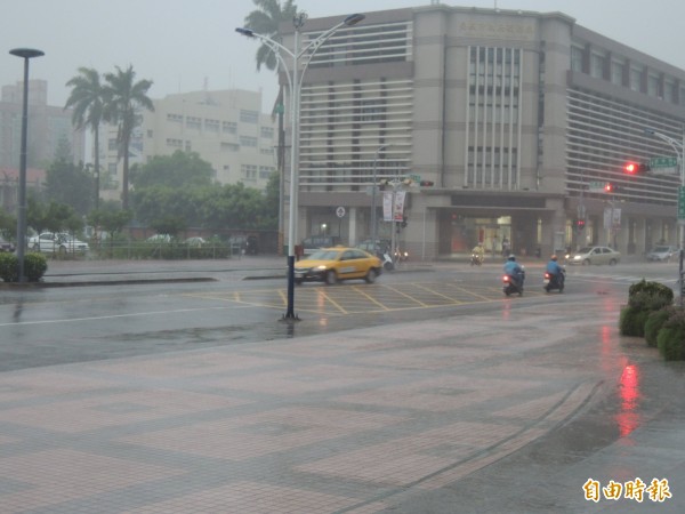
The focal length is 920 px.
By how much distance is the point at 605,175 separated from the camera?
79875mm

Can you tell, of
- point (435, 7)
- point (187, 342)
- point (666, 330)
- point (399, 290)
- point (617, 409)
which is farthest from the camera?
point (435, 7)

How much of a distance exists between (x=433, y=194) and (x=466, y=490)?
212ft

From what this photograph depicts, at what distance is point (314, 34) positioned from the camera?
246ft

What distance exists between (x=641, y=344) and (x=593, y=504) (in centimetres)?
1181

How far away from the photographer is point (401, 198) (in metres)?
56.1

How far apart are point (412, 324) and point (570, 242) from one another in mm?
59684

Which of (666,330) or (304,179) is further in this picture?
(304,179)

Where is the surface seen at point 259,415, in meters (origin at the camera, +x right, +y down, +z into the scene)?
(-0.95, 1.81, 10.54)

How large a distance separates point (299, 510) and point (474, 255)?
56.8 metres

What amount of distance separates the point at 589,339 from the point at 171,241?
4265cm

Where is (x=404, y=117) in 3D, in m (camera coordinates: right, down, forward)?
(4.85, -10.89, 71.75)

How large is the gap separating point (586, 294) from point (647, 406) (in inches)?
1021

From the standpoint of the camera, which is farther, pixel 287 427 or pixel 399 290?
pixel 399 290

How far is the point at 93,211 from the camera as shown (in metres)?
56.9

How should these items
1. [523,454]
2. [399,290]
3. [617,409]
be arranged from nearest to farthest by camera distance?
[523,454] → [617,409] → [399,290]

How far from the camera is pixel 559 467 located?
800 cm

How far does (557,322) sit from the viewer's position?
2277 cm

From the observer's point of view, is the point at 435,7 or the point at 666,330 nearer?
the point at 666,330

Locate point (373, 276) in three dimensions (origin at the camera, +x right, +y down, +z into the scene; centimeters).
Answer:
(134, 85, 3941)

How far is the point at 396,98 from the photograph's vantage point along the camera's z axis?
236ft

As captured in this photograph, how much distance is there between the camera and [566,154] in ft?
244

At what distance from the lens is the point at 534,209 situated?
237 feet
